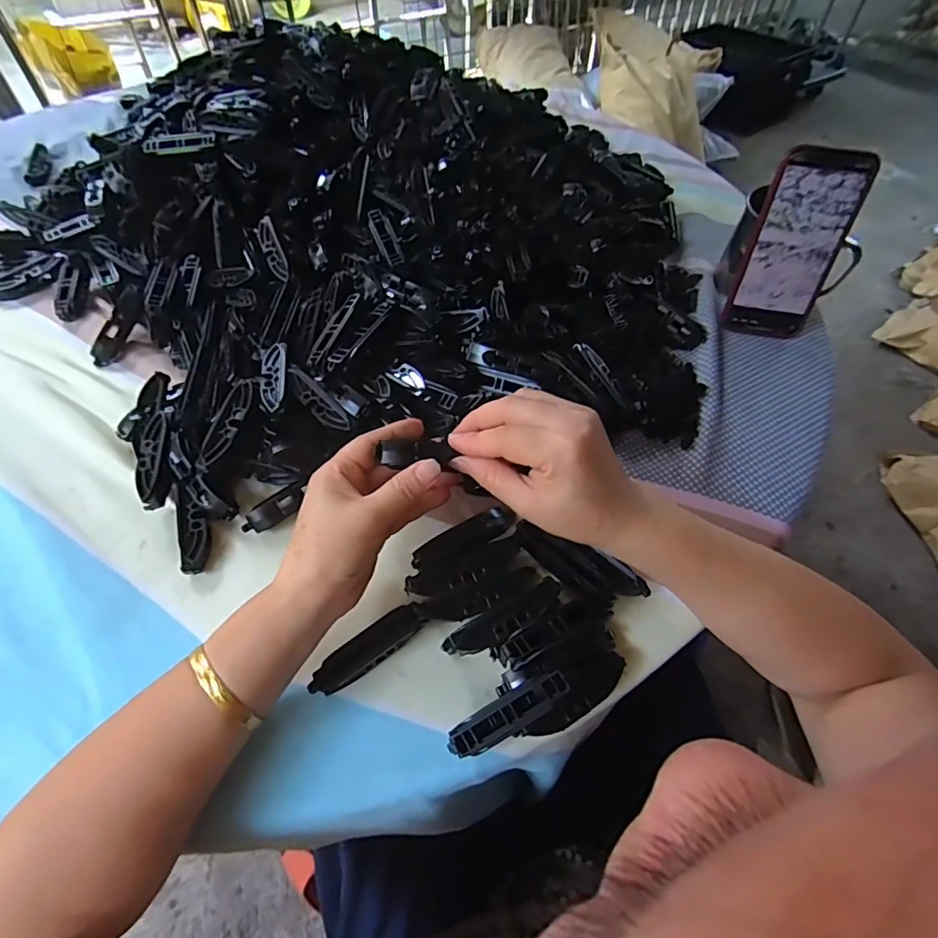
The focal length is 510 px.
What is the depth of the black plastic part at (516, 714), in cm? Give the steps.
Edge pixels: (451, 753), (565, 678)
Real size across the line of sight ≈ 7.9 cm
Size in the image = √((565 − 451)² + (753 − 678)²) = 136 px
Depth = focal length × real size ÷ size in the image = 510 × 7.9 ÷ 136 = 29.6 cm
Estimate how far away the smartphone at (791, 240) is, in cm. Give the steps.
Edge pixels: (843, 148), (769, 336)
Real size across the line of sight ≈ 18.2 cm
Size in the image = √((843 − 769)² + (336 − 148)²) = 202 px
Depth = focal length × real size ÷ size in the image = 510 × 18.2 ÷ 202 = 46.0 cm
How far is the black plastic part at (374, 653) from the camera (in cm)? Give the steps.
Edge pixels: (309, 692), (421, 610)
Real size across the line of sight ≈ 8.7 cm
Size in the image = √((421 − 309)² + (692 − 610)²) = 139 px
Depth = focal length × real size ÷ size in the image = 510 × 8.7 ÷ 139 = 31.9 cm
